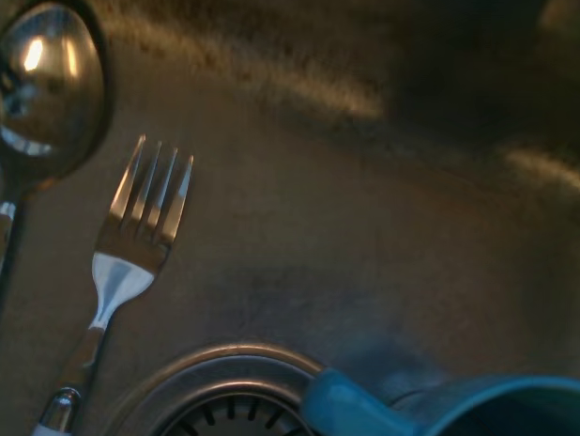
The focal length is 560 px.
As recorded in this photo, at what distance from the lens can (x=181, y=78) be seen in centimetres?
24.5

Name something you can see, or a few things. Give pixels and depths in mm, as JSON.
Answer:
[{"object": "fork", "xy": [124, 262], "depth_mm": 239}]

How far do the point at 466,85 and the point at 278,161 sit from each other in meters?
0.089

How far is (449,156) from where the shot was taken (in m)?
0.253

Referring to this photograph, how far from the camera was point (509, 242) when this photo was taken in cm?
25.6

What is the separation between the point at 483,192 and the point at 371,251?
2.31 inches

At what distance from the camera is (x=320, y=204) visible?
24.9cm

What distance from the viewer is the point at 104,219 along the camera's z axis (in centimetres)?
24.0

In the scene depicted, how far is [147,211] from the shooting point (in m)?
0.241

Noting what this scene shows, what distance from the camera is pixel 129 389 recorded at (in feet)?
0.775

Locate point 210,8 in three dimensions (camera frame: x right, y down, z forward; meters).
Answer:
(-0.033, -0.087, 0.237)

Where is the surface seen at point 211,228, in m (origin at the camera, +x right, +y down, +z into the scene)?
(-0.034, 0.005, 0.243)

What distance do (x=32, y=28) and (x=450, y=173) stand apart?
0.607 feet

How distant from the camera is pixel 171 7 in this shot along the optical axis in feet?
0.780

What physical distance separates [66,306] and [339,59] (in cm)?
15.4
